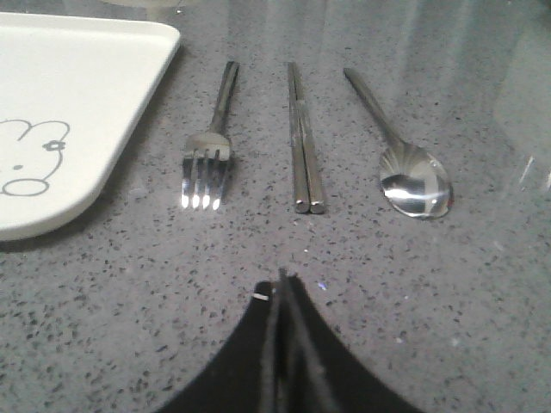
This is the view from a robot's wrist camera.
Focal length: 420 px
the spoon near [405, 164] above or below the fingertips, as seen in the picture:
above
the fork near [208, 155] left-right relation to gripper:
left
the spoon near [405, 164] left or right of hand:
right
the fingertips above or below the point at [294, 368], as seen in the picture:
above
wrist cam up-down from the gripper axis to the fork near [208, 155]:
up: 14 mm
